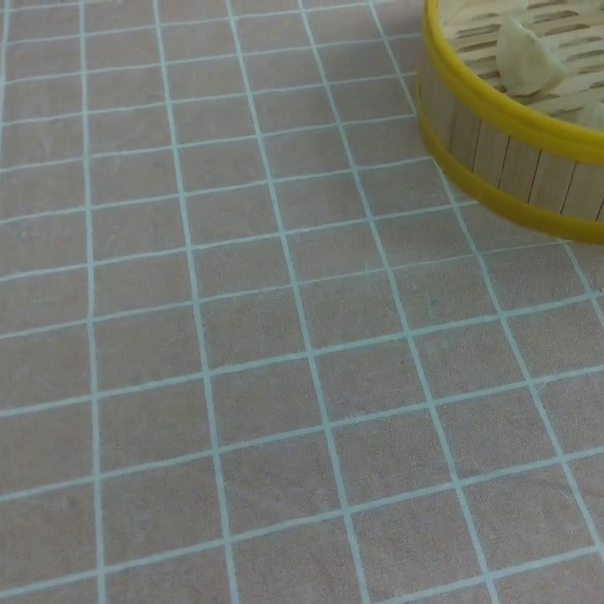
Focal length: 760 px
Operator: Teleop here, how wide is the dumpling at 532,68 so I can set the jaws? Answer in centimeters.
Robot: 2.9cm
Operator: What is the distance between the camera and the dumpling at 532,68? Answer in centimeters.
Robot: 41.9cm
